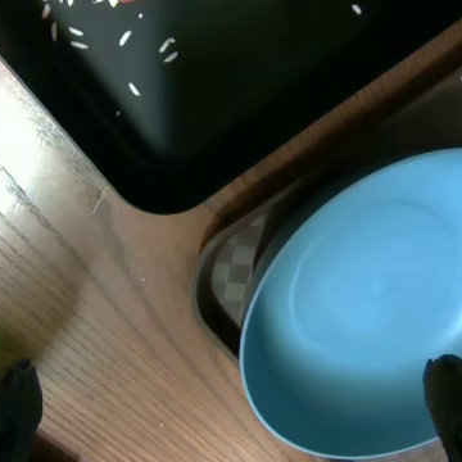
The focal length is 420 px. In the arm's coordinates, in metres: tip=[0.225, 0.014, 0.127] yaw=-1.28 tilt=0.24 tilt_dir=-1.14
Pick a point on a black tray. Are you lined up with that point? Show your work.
Black tray: at (173, 140)
Spot straight below the gripper: (176, 218)
Gap right in the image ~ 0.004 m
Gap up in the image ~ 0.027 m
Image right, in the arm's axes = (cos(yaw), sin(yaw)) = (cos(-1.28), sin(-1.28)) = (0.287, -0.958)
Image up, in the arm's axes = (-sin(yaw), cos(yaw)) = (0.958, 0.287)
Move = gap right * image right + gap up * image up = 0.004 * (0.287, -0.958) + 0.027 * (0.958, 0.287) = (0.027, 0.004) m
Goal = tip + move = (0.225, 0.014) + (0.027, 0.004) = (0.252, 0.018) m
Length of the move = sqrt(0.027**2 + 0.004**2) = 0.027 m
Lined up (within 0.02 m)? 0.027 >= 0.02, so no
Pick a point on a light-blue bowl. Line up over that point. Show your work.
Light-blue bowl: at (422, 271)
Spot straight below the gripper: (176, 218)
Gap right in the image ~ 0.161 m
Gap up in the image ~ -0.063 m
Image right, in the arm's axes = (cos(yaw), sin(yaw)) = (cos(-1.28), sin(-1.28)) = (0.287, -0.958)
Image up, in the arm's axes = (-sin(yaw), cos(yaw)) = (0.958, 0.287)
Move = gap right * image right + gap up * image up = 0.161 * (0.287, -0.958) + (-0.063) * (0.958, 0.287) = (-0.014, -0.172) m
Goal = tip + move = (0.225, 0.014) + (-0.014, -0.172) = (0.211, -0.158) m
Length of the move = sqrt((-0.014)**2 + (-0.172)**2) = 0.173 m
Lined up before moving (within 0.02 m)? 0.173 >= 0.02, so no
